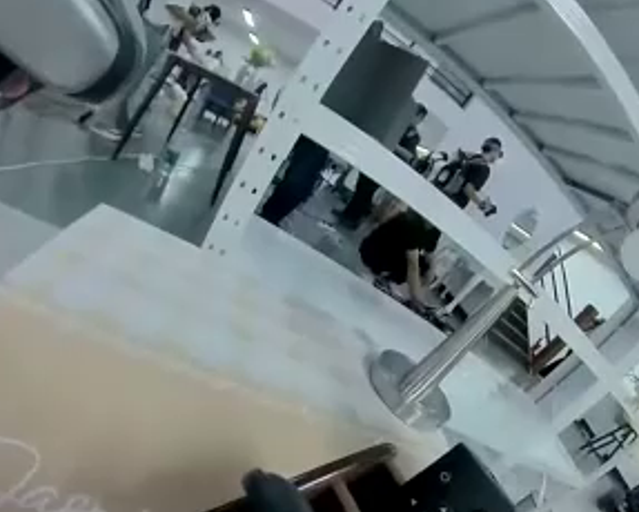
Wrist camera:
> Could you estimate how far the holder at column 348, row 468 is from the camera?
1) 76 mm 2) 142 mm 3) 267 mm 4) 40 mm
2
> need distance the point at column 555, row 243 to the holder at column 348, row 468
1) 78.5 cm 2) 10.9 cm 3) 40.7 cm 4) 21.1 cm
3
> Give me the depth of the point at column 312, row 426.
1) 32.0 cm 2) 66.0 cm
1
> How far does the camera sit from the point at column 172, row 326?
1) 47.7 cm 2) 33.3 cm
2
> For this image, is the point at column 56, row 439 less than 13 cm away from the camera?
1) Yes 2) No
2
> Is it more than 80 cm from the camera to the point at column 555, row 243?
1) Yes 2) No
2
